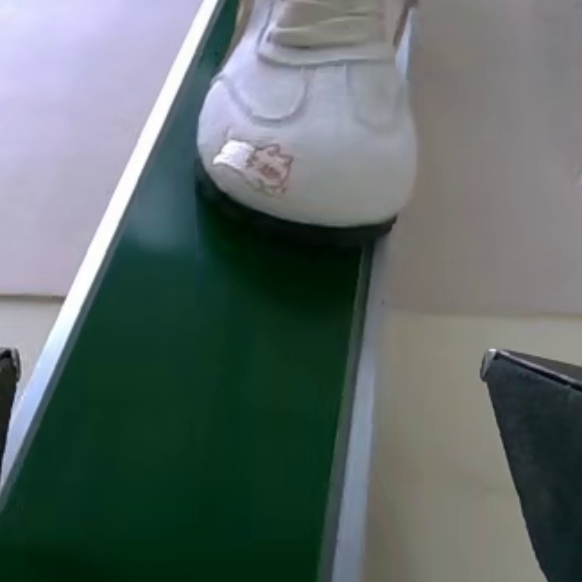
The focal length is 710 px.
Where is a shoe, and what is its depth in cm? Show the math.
Location: (308, 151)
Opposite edges: (224, 65), (402, 77)
Size in the image = √((402 - 224)² + (77 - 65)²) = 178 px
Real size ≈ 5.7 cm
Depth = focal length × real size / size in the image = 710 × 5.7 / 178 = 22.7 cm
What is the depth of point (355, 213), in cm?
21.6
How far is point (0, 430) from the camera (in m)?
0.096
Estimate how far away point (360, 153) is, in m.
0.210
